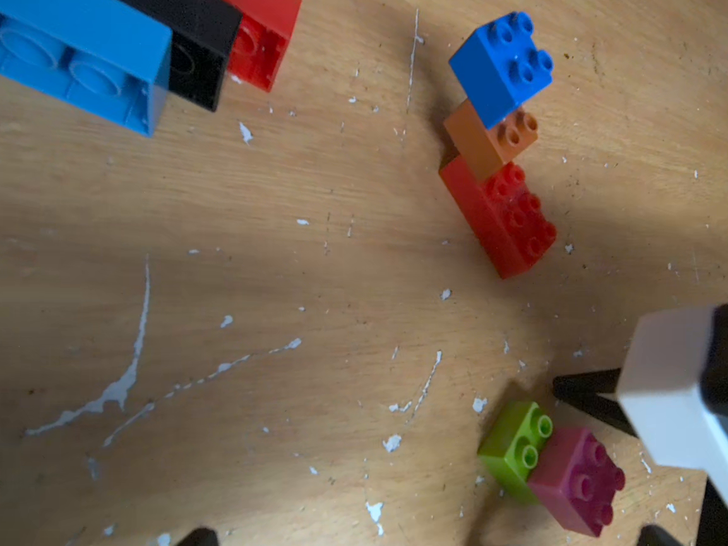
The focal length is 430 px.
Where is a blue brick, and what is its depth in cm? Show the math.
Pixel: (502, 69)
Endpoints: (464, 89), (537, 49)
Span in the image = sqrt((537 - 464)^2 + (89 - 49)^2) = 83 px
True span: about 3.6 cm
Distance from the camera = focal length * true span / span in the image = 430 * 3.6 / 83 = 18.7 cm
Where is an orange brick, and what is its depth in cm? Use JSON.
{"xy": [489, 150], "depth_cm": 19.1}
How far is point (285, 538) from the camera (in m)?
0.152
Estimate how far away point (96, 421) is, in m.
0.129
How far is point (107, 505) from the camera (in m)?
0.127
